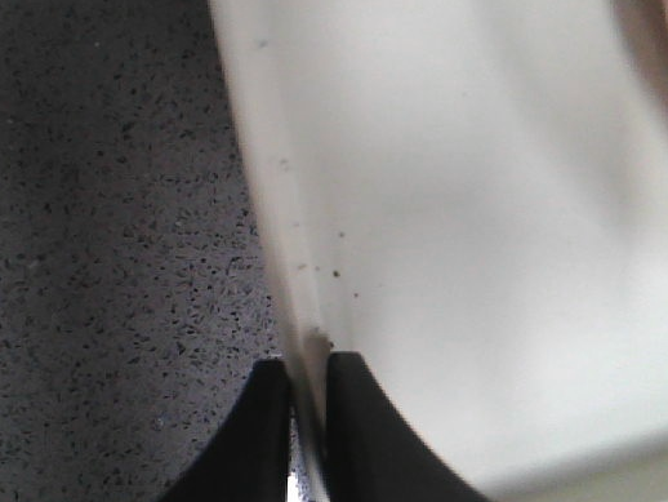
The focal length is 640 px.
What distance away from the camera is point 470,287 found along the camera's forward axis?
135mm

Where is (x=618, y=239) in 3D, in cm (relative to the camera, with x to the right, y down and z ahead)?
(6.5, -0.3, 15.0)

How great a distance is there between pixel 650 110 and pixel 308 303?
0.093 m

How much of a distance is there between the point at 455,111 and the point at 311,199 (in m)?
0.034

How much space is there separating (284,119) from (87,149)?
120mm

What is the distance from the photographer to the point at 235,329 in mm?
229

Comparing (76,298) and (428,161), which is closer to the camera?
(428,161)

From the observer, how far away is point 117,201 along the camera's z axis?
222 millimetres

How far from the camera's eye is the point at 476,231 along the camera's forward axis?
0.438ft

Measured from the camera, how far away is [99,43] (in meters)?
0.219

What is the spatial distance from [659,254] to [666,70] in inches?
1.70

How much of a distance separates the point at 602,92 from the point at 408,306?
0.069m

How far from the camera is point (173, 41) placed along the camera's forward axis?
0.732 ft

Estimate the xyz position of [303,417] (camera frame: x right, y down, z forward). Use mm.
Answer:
(-7, 39, 151)

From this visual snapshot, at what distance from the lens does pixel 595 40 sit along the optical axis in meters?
0.150

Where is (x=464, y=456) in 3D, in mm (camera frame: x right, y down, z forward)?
(28, 44, 140)

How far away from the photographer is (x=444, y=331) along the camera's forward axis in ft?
0.446

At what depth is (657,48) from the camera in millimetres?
152

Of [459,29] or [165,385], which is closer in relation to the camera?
[459,29]

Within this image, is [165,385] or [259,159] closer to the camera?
[259,159]

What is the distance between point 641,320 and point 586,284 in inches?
0.64
